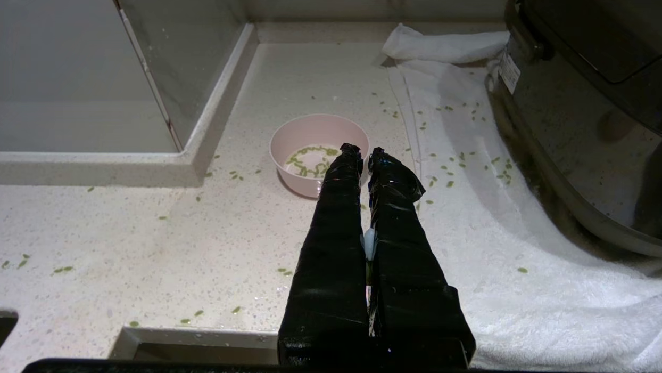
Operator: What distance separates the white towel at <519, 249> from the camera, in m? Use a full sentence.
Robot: The camera is separated from the white towel at <519, 249> by 0.365 meters.
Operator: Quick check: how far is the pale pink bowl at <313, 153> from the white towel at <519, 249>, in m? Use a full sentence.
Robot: The distance from the pale pink bowl at <313, 153> to the white towel at <519, 249> is 0.266 meters.
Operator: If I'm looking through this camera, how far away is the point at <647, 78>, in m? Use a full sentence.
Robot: The camera sees the point at <647, 78> at a depth of 0.261 meters.
